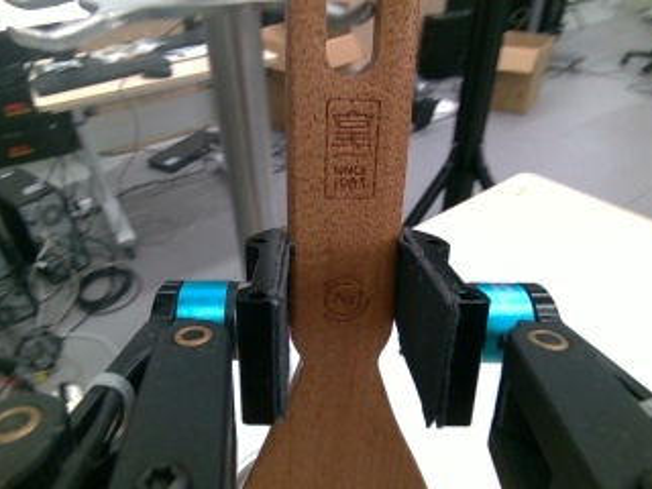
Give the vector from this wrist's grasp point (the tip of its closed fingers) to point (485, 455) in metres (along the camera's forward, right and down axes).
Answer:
(0.298, 0.143, 0.186)

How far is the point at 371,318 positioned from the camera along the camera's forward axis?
3.86 inches

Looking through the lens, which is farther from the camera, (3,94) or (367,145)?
(3,94)

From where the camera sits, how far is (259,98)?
0.539 ft

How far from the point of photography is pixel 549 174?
213.7 cm

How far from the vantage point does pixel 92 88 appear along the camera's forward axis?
1319 mm

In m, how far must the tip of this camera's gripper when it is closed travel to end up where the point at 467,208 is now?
0.672

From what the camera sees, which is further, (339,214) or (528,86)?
(528,86)

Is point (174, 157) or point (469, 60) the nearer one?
point (469, 60)

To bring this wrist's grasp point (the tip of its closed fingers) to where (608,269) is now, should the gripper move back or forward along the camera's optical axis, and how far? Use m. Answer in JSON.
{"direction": "forward", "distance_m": 0.500}

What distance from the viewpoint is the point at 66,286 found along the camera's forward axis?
4.948 ft

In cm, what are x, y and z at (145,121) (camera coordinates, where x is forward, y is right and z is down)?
(182.0, -76.2, -52.0)

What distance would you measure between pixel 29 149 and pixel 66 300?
1.295 meters

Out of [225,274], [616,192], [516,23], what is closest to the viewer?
[225,274]

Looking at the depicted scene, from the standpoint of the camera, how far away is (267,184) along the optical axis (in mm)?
184

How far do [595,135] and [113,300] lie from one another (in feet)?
8.231

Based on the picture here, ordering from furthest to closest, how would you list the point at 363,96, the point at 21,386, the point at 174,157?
the point at 174,157, the point at 21,386, the point at 363,96

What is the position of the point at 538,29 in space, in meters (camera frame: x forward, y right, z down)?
(3.403, 1.595, -1.617)

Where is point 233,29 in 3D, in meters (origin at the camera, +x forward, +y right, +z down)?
(0.146, -0.031, -0.072)

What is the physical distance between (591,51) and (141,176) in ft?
11.927

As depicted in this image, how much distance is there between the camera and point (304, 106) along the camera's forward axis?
92 millimetres

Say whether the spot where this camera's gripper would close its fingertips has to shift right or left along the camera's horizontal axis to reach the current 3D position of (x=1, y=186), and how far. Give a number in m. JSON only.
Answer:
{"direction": "left", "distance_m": 1.116}

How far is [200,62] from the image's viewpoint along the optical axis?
4.959 ft

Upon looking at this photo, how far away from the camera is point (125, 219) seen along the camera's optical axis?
174.2cm

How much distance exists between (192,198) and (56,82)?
758mm

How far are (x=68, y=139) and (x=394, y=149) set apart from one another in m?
2.740

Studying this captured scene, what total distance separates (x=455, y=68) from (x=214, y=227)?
7.242 ft
